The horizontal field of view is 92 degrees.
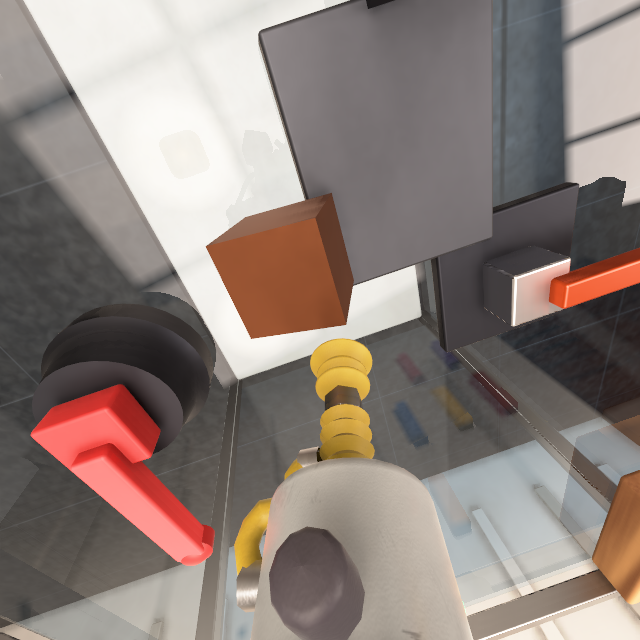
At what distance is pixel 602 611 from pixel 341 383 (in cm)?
190.9

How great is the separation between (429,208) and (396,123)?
0.045m

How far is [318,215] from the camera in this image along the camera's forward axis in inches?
4.60

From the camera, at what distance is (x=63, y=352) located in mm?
151

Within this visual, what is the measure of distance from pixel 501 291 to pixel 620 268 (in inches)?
2.21

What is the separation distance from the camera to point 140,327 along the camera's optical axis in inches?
6.34

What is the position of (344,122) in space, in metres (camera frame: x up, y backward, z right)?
(0.090, -0.140, 0.011)

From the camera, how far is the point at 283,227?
4.55 inches

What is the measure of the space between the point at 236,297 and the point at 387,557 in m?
0.111

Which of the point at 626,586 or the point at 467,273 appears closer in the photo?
the point at 467,273

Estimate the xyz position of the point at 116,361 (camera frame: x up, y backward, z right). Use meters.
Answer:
(-0.020, -0.143, -0.096)

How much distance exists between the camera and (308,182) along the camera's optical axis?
149mm

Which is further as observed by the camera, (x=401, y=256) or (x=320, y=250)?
(x=401, y=256)

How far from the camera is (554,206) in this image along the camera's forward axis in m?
0.179

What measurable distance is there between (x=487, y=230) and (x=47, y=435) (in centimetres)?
24.2

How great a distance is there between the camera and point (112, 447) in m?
0.139

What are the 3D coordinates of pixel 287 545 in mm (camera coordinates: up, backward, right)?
(-34, -45, -5)

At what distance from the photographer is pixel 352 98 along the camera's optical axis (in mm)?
136

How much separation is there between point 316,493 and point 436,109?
16.7 cm

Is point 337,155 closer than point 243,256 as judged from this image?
No

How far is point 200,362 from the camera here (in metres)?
0.179

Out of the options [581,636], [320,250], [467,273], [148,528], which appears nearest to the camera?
[320,250]

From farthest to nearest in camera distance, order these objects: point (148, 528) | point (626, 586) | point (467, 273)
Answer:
point (626, 586) > point (467, 273) > point (148, 528)
